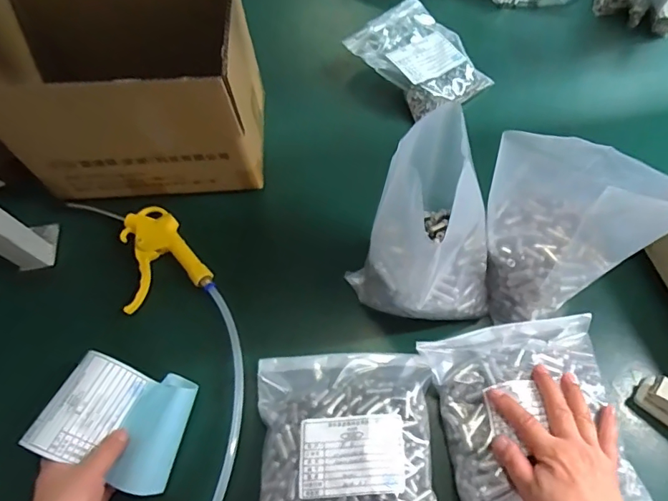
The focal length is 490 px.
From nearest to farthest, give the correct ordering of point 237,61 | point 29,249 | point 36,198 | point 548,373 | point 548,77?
point 548,373 < point 237,61 < point 29,249 < point 36,198 < point 548,77

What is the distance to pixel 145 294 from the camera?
23.91 inches

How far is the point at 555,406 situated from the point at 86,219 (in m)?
0.599

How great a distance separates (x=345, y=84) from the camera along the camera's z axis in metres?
0.751

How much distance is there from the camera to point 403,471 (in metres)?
0.447

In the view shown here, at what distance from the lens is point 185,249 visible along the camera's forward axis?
61.7 cm

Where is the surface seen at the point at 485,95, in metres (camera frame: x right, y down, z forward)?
(0.224, -0.229, 0.709)

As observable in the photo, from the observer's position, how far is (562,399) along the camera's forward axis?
447 mm

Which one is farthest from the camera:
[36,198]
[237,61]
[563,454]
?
[36,198]

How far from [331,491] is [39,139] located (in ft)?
1.593

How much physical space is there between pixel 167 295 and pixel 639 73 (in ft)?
2.523

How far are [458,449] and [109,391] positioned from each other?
13.94 inches

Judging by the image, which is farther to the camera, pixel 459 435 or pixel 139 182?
pixel 139 182

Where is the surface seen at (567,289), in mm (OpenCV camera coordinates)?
(243, 41, 493)

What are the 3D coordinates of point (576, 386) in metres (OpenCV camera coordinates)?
(0.240, 0.135, 0.467)

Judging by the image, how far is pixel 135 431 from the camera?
20.26 inches

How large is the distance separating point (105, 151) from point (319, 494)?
434 mm

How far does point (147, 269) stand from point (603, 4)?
798 millimetres

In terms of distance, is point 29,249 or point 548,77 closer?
point 29,249

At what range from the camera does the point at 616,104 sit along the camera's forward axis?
2.360ft

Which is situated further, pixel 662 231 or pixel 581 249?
pixel 581 249

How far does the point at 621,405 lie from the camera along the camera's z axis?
0.506 metres

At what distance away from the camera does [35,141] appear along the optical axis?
22.71 inches
